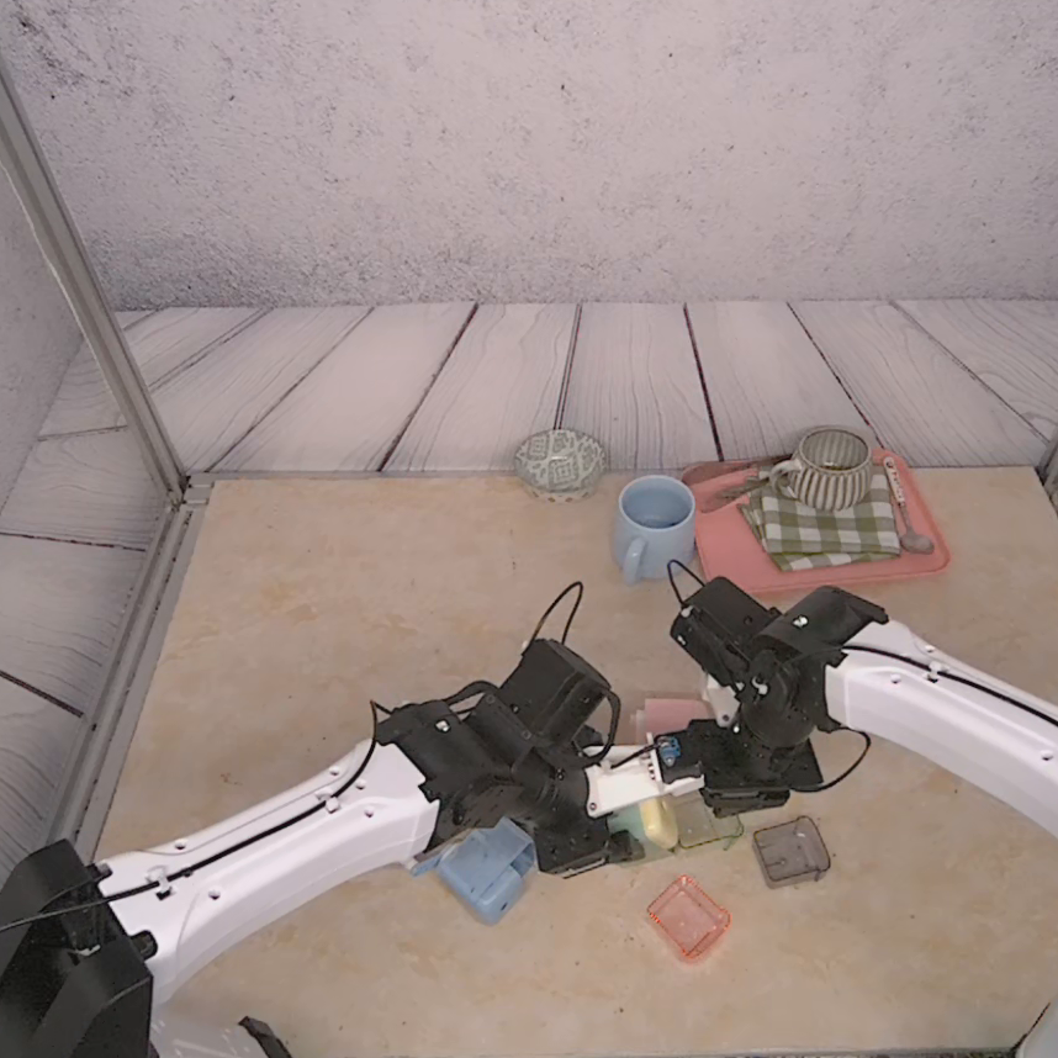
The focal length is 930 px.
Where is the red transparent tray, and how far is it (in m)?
(682, 910), 0.870 m
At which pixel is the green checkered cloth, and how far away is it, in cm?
(794, 537), 114.7 cm
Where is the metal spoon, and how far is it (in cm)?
(915, 545), 114.4 cm
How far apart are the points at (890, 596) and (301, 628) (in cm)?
69.9
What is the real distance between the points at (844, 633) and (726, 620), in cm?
10.4
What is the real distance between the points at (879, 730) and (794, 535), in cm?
59.4
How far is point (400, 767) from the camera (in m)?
0.56
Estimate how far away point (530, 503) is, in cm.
119.1
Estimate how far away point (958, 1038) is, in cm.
80.2
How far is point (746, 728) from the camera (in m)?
0.72
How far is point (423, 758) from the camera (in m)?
0.57
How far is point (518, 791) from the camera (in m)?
0.61
